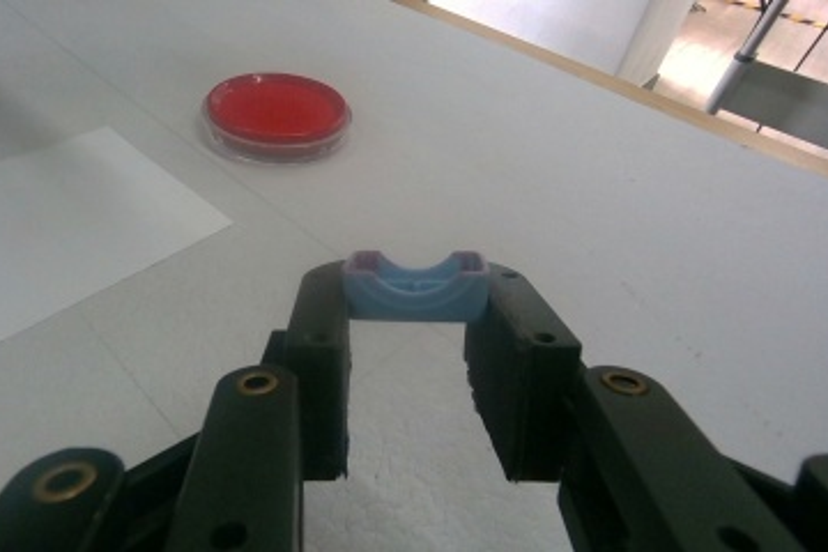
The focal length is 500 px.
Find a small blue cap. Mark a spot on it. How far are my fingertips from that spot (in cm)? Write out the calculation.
Where the fingertips would meet: pixel (404, 304), depth ~ 11.2 cm
Small blue cap: pixel (415, 286), depth ~ 8.2 cm
Ahead = object depth - fingertip depth = 8.2 - 11.2 = -3.0 cm
Right of the fingertips ~ -0.1 cm
Down from the fingertips ~ -0.5 cm
Distance = sqrt(ahead**2 + right**2 + down**2) = sqrt((-3.0)**2 + (-0.1)**2 + (-0.5)**2) = 3.0 cm
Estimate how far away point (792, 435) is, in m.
0.173
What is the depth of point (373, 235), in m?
0.222
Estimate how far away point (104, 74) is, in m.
0.301
